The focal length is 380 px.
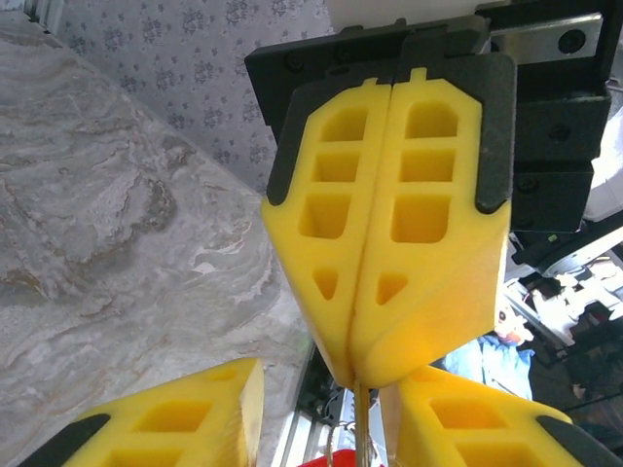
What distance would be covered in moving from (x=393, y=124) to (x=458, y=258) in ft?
0.11

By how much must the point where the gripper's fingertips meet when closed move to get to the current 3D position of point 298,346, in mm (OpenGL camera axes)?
(-29, -141, -504)

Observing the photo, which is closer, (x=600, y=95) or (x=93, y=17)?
(x=600, y=95)

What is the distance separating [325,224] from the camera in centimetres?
8.6

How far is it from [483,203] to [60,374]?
1.484ft

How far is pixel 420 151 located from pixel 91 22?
0.87 metres

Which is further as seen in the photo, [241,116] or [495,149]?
[241,116]

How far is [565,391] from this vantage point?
3024 mm

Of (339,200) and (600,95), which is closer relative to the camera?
(339,200)

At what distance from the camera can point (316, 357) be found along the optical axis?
0.60 metres

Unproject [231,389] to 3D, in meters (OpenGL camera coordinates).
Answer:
(-0.016, -0.030, -0.073)

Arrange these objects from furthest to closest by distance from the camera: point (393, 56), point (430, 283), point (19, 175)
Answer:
1. point (19, 175)
2. point (393, 56)
3. point (430, 283)

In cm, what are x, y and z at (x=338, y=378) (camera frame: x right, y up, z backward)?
(0.4, -2.7, -7.2)

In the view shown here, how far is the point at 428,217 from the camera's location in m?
0.07

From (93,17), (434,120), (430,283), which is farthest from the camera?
(93,17)

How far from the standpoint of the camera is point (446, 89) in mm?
84

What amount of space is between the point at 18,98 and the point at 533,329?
1.51 metres

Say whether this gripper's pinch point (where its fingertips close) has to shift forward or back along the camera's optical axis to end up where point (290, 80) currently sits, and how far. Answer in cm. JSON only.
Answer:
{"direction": "forward", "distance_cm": 2.7}

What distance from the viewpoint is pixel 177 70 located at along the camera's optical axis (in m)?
0.74

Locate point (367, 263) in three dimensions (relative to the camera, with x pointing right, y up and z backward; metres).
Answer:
(0.009, -0.005, -0.071)

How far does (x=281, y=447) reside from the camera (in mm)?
481

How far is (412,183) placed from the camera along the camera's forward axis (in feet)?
0.25

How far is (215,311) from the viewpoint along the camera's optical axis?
0.54 m

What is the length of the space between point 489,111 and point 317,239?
4.4 cm

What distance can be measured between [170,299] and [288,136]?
1.544ft

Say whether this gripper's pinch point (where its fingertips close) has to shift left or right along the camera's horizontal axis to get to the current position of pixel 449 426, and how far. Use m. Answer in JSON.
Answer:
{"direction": "right", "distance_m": 0.024}

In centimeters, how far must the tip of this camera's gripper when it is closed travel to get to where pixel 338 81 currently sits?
7.5
